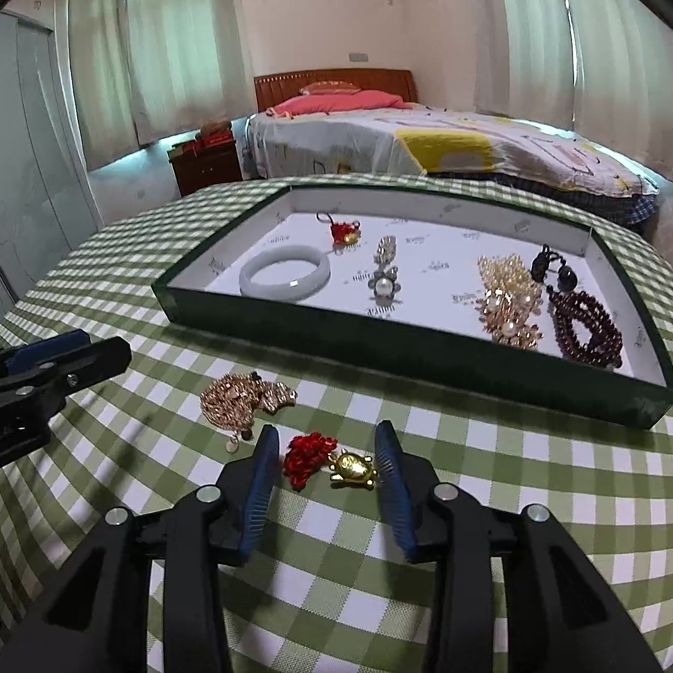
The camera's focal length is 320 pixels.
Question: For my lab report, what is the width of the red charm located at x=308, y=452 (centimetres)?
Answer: Around 2.3 cm

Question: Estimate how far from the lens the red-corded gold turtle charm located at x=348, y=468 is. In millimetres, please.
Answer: Around 122 mm

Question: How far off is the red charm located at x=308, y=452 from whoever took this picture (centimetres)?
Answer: Around 12.5 cm

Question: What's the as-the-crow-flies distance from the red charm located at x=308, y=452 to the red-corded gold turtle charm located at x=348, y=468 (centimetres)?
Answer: Around 1.8 cm

